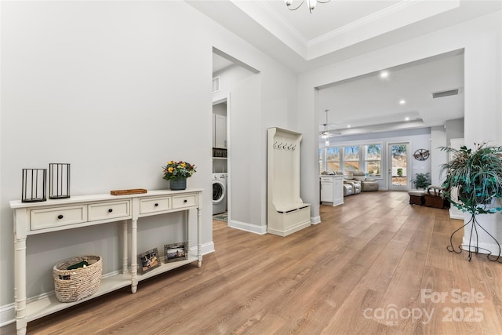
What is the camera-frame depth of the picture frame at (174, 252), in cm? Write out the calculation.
Edges: (164, 252), (187, 252)
Real span parallel to the image plane ~ 24.3 cm
Span in pixels = 187 - 164 = 23 px
Focal length ~ 230 px
Depth = focal length * real span / span in pixels = 230 * 24.3 / 23 = 243.0 cm
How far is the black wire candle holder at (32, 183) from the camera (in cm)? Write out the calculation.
Edges: (34, 168), (34, 202)
Real span parallel to the image plane ~ 24.3 cm
Span in pixels = 202 - 168 = 34 px
Depth = focal length * real span / span in pixels = 230 * 24.3 / 34 = 164.4 cm
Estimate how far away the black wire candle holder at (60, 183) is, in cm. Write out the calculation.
Edges: (59, 162), (59, 199)
Real span parallel to the image plane ~ 27.8 cm
Span in pixels = 199 - 162 = 37 px
Depth = focal length * real span / span in pixels = 230 * 27.8 / 37 = 172.8 cm
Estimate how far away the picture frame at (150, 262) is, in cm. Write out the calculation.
Edges: (137, 269), (159, 259)
Real span parallel to the image plane ~ 22.2 cm
Span in pixels = sqrt((159 - 137)**2 + (269 - 259)**2) = 24 px
Depth = focal length * real span / span in pixels = 230 * 22.2 / 24 = 212.8 cm
